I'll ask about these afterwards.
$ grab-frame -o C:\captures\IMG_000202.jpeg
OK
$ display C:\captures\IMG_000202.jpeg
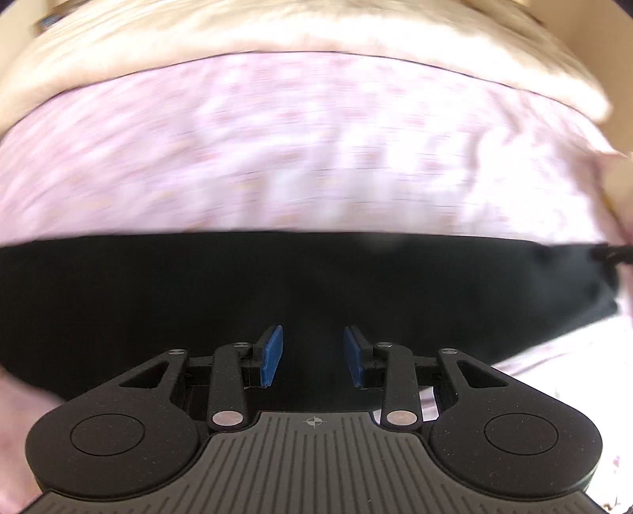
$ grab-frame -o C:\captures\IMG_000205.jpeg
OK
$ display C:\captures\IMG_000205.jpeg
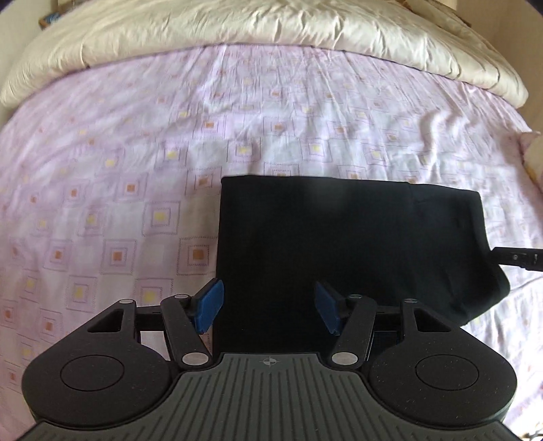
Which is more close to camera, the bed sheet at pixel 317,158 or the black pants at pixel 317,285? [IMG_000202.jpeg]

black pants

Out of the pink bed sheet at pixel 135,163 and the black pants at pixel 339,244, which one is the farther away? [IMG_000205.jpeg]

pink bed sheet

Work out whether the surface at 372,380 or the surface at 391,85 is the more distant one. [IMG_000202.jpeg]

surface at 391,85

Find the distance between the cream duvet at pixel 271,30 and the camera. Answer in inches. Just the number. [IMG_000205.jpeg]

16.1

